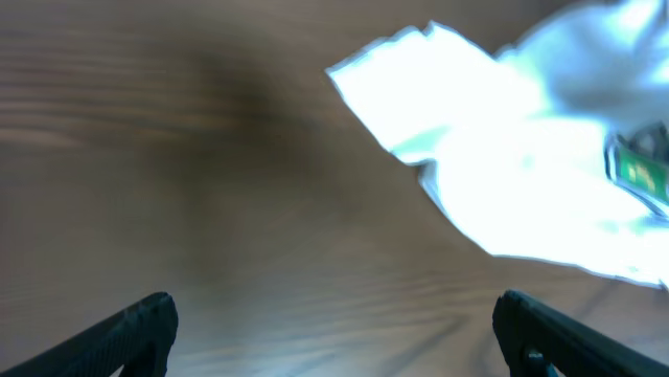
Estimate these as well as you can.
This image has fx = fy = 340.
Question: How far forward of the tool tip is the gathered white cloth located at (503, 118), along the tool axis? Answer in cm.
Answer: 28.2 centimetres.

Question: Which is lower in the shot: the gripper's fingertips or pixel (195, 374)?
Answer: Pixel (195, 374).

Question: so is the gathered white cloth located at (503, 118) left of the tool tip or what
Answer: no

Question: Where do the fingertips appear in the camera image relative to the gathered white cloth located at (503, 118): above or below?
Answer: Below.

